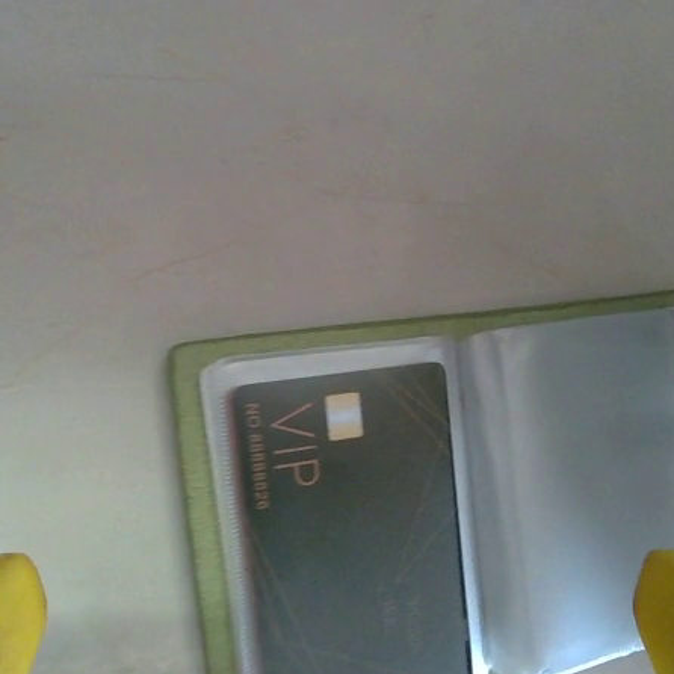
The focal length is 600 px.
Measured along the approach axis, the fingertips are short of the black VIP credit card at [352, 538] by 0.04 m.
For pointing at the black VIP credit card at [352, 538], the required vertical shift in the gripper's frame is down.
